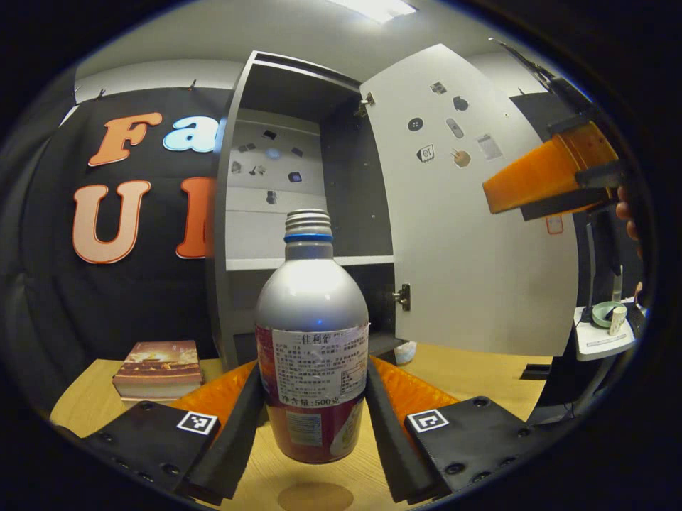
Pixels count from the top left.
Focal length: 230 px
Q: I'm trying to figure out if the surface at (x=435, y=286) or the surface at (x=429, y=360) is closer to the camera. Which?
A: surface at (x=435, y=286)
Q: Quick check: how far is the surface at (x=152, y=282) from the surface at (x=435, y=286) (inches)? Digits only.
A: 29.5
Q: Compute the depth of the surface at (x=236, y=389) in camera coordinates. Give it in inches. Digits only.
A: 3.5
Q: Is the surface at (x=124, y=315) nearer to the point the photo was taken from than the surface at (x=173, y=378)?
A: No.
